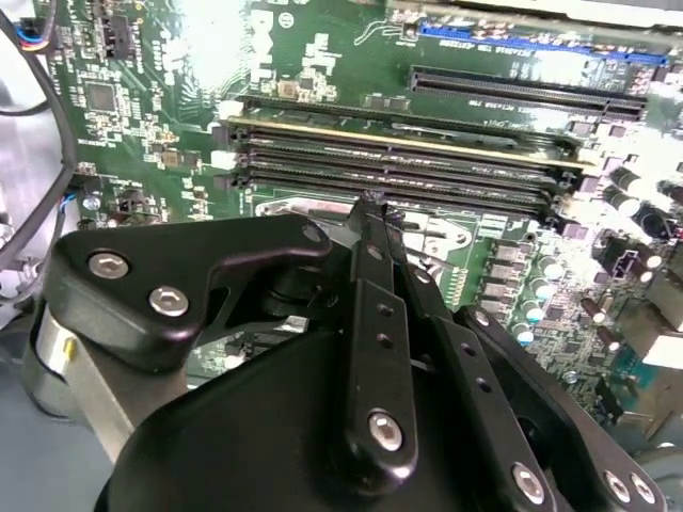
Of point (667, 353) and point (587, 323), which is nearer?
point (667, 353)

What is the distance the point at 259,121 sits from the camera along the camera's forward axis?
151 millimetres

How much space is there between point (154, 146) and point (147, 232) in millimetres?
125

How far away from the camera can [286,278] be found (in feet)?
0.35

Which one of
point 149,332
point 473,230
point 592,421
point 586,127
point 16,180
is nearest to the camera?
point 149,332

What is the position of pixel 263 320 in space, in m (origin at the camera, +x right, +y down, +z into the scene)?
(-0.019, 0.016, 0.104)

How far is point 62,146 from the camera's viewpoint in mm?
185

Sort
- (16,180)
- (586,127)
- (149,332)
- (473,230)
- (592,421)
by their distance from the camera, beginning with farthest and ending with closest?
(16,180), (473,230), (586,127), (592,421), (149,332)

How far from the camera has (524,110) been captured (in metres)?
0.17

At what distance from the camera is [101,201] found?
0.21 meters

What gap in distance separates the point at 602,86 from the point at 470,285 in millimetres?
103

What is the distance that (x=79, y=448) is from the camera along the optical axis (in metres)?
0.22

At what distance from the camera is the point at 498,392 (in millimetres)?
83

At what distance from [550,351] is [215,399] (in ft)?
0.71

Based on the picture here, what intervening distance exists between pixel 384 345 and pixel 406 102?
12.2 cm

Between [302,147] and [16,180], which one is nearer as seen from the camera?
[302,147]

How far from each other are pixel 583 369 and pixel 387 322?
201mm

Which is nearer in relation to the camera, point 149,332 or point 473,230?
point 149,332

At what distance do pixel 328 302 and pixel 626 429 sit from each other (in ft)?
0.68

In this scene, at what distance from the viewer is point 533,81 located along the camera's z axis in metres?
0.16

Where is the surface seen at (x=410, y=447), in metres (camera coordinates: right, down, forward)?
(0.010, 0.028, 0.062)

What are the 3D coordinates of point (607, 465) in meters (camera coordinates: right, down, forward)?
(0.051, 0.041, 0.080)

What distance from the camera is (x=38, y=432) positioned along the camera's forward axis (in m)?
0.22
